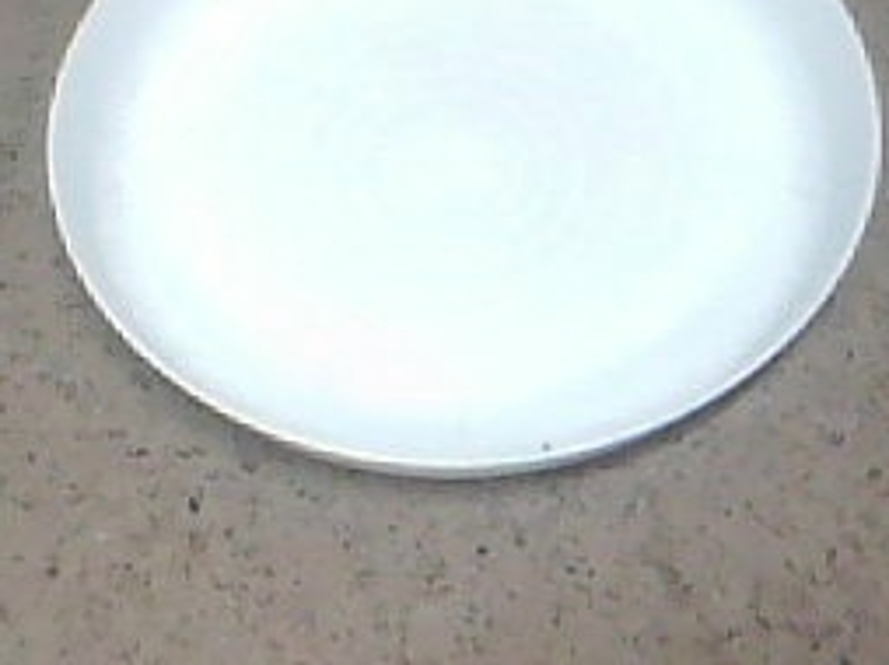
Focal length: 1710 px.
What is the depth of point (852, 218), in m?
0.367
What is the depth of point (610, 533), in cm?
35.6
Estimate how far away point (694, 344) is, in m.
0.368
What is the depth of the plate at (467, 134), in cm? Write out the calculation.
Real size ≈ 18.2 cm
Opposite edges: (50, 148), (876, 148)
Size in the image = 876 - 50 = 826 px
Depth = focal length · real size / size in the image = 1710 · 18.2 / 826 = 37.7 cm
